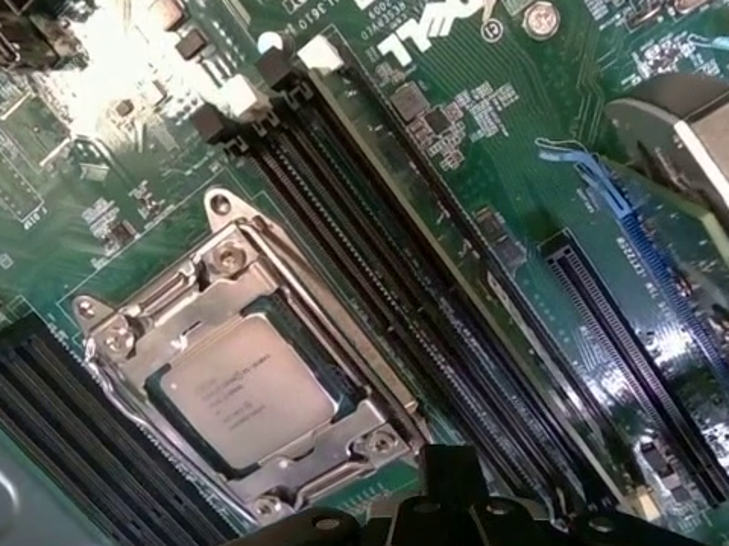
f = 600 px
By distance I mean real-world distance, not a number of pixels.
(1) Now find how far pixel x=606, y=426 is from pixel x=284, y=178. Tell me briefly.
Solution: Around 114 mm.
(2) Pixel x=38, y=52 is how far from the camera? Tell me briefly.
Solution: Its depth is about 156 mm.
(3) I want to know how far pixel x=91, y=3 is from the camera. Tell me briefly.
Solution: Roughly 155 mm from the viewpoint.
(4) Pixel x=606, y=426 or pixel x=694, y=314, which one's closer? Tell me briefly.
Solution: Pixel x=694, y=314 is closer.
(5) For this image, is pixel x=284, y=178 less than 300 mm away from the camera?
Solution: yes
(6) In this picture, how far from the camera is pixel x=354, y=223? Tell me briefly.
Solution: Roughly 155 mm.
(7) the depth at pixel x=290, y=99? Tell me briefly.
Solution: That's 139 mm.
